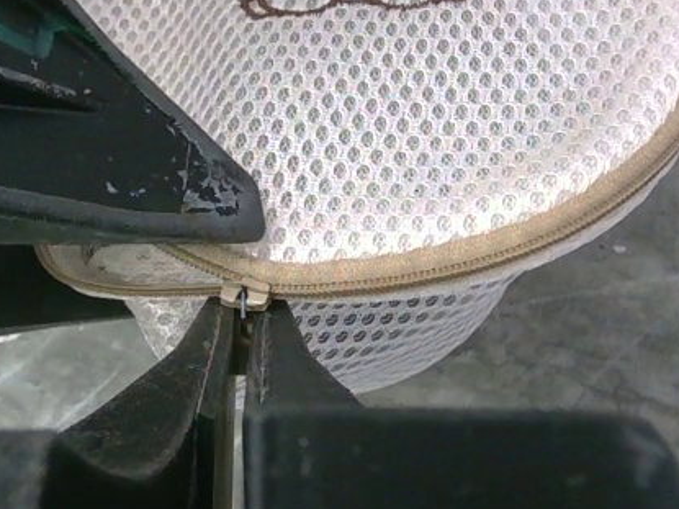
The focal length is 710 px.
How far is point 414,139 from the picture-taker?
0.144 meters

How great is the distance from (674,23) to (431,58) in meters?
0.049

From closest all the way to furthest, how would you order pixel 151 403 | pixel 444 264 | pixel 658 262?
pixel 151 403 < pixel 444 264 < pixel 658 262

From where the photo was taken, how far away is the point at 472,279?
5.43 inches

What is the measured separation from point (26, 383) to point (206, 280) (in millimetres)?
173

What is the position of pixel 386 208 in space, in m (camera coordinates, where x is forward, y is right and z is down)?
(0.139, 0.009, -0.009)

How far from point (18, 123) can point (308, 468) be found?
98 mm

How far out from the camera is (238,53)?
0.154 meters

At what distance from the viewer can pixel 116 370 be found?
0.892 ft

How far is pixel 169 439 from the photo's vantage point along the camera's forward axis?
0.074 m

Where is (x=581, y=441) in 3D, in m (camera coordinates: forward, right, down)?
(0.035, 0.011, 0.009)

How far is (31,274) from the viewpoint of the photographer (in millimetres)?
162

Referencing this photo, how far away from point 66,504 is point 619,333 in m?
0.254

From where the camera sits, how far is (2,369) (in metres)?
0.275

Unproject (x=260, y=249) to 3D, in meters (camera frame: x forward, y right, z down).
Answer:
(0.136, -0.015, -0.001)

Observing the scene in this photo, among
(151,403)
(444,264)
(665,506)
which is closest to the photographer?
(665,506)

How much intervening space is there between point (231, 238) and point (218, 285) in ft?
0.038

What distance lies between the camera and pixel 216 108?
0.149m

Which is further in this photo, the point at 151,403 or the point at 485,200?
the point at 485,200

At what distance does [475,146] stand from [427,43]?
0.026 m

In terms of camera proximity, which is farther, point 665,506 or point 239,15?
point 239,15

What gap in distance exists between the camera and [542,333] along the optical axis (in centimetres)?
26.5

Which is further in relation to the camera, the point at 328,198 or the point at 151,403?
the point at 328,198
